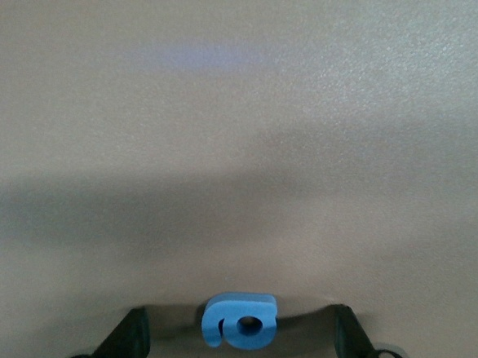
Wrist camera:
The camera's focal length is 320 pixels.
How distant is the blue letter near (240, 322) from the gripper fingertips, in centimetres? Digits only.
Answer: 2.1
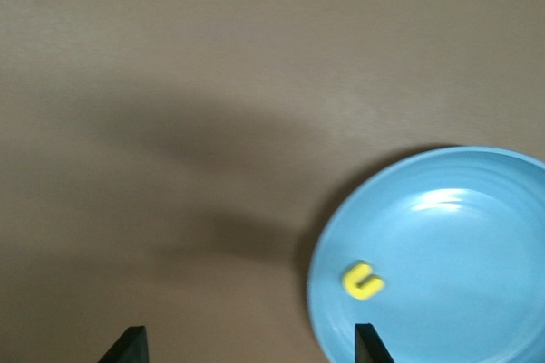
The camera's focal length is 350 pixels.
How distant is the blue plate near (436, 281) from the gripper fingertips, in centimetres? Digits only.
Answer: 15.5
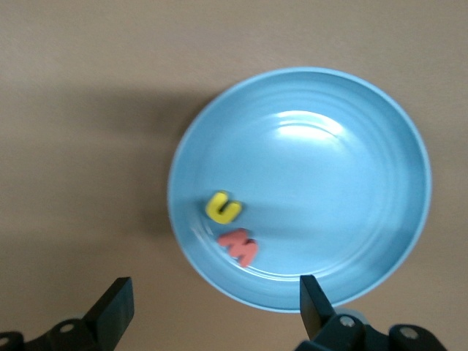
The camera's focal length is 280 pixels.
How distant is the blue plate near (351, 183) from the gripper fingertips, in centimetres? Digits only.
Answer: 13.4
